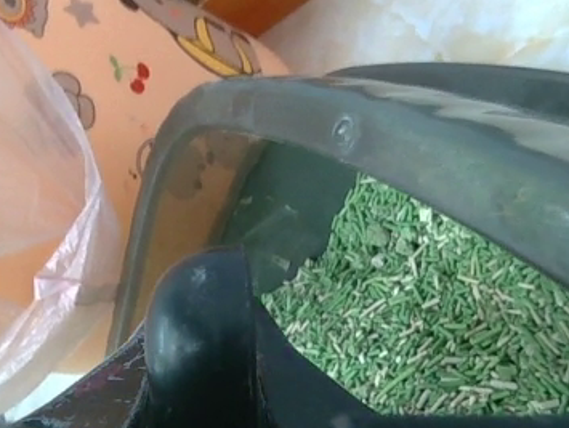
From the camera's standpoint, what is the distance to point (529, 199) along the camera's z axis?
88 millimetres

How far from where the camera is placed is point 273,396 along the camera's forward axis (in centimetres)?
8.7

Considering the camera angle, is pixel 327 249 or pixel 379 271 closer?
pixel 379 271

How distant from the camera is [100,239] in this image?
21.0 centimetres

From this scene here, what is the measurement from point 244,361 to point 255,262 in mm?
191

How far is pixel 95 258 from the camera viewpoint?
0.690ft

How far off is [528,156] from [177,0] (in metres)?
0.249

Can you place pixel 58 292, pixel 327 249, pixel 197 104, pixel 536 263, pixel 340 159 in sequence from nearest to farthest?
pixel 536 263, pixel 340 159, pixel 197 104, pixel 58 292, pixel 327 249

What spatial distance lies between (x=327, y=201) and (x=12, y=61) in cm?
13.7

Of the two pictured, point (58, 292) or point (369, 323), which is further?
point (369, 323)

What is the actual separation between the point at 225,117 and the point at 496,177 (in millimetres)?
93

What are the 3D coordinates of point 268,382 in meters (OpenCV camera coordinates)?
(-0.002, 0.025, 0.092)

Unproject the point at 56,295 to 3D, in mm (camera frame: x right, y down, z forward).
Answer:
(-77, 28, 207)

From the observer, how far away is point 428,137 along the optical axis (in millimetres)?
107

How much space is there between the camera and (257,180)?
25.5 centimetres

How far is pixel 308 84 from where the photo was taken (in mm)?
144

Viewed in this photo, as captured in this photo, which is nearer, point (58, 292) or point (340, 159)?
point (340, 159)

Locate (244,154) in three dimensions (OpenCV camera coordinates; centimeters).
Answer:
(-1.6, -2.3, 24.2)

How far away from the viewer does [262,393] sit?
0.290ft

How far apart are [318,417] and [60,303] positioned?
15.2cm

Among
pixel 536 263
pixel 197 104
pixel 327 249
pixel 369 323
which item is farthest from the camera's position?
pixel 327 249

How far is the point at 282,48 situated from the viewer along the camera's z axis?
386mm

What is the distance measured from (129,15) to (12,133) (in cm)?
9.6
